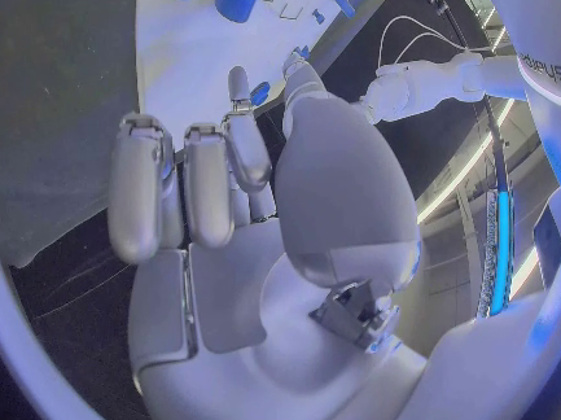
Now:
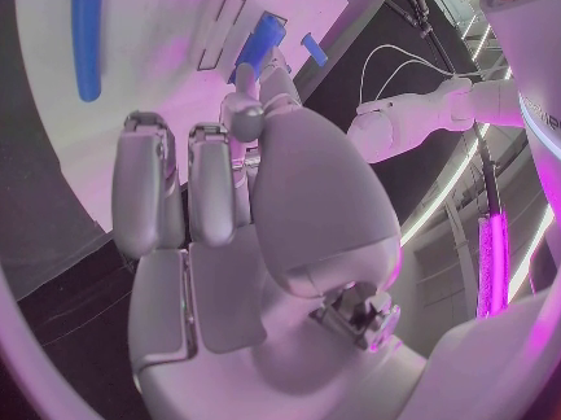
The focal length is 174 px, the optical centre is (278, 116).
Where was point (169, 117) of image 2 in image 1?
[233, 35]
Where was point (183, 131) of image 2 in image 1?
[238, 55]
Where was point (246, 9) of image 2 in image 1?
out of view
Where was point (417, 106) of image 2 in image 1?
[431, 68]
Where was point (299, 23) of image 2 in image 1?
out of view
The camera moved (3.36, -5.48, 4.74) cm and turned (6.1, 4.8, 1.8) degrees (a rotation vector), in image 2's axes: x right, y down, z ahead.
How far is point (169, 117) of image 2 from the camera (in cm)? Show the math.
Match in image 1: (233, 35)
Lens distortion: too large to triangulate
Depth by eye ≈ 14.8 cm
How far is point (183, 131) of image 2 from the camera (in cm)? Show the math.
Match in image 1: (238, 55)
Lens distortion: too large to triangulate
Depth by eye ≈ 18.3 cm
